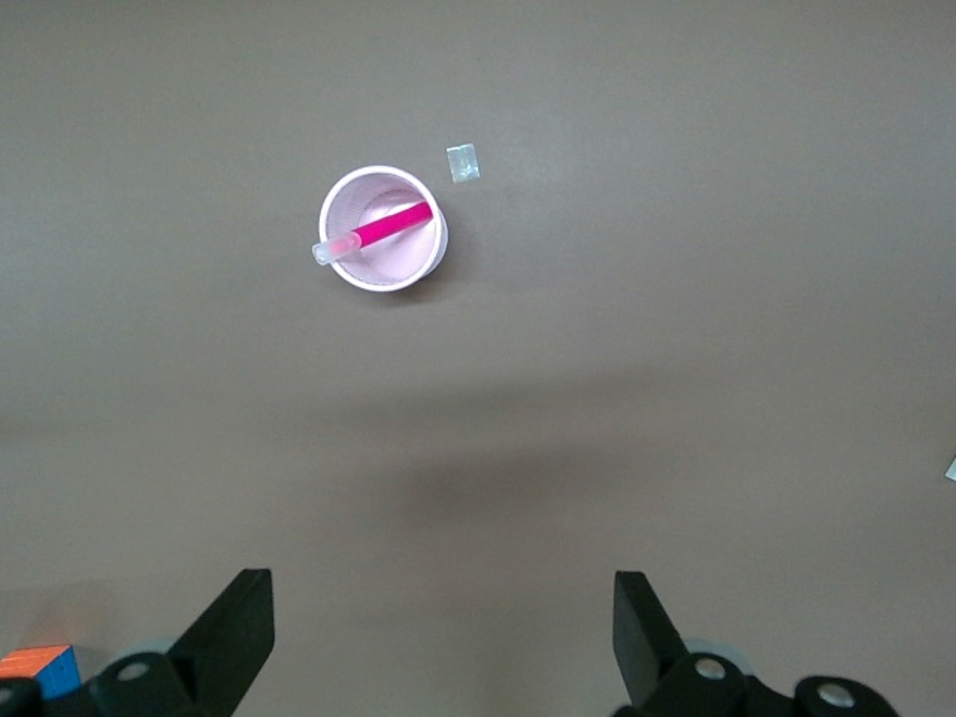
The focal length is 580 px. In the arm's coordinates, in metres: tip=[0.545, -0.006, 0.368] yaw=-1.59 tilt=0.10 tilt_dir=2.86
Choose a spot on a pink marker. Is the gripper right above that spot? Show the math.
Pink marker: pixel (333, 250)
Spot straight below the gripper: (482, 356)
Error right in the picture ≈ -0.101 m
Error up in the picture ≈ 0.096 m
Picture right, in the arm's axes = (cos(yaw), sin(yaw)) = (cos(-1.59), sin(-1.59)) = (-0.019, -1.000)
Picture up, in the arm's axes = (-sin(yaw), cos(yaw)) = (1.000, -0.019)
Move = error right × picture right + error up × picture up = -0.101 × (-0.019, -1.000) + 0.096 × (1.000, -0.019) = (0.098, 0.099) m
New position = tip + move = (0.545, -0.006) + (0.098, 0.099) = (0.643, 0.093) m
Distance to move = √(0.098² + 0.099²) = 0.139 m
Lined up (within 0.02 m)? 0.139 ≥ 0.02, so no
